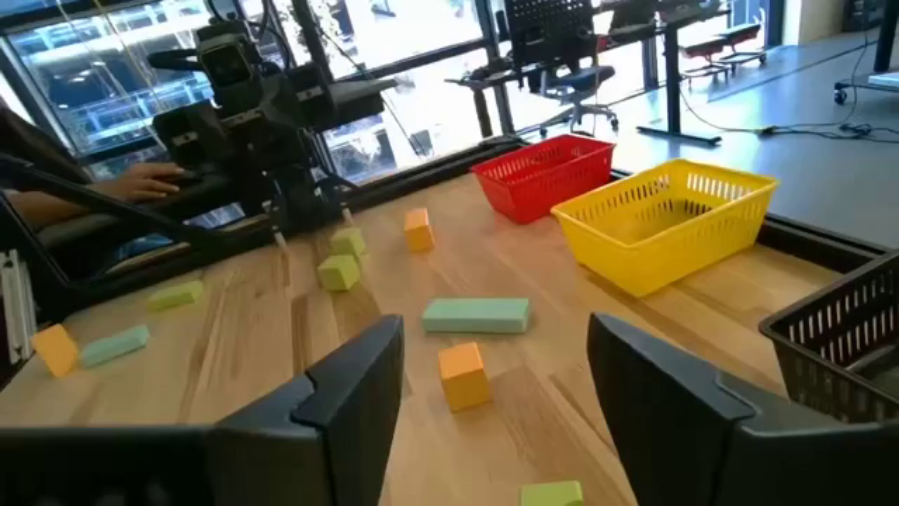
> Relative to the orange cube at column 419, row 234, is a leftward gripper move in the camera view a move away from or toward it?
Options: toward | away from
toward
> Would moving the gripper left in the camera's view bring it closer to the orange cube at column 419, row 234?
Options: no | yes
yes
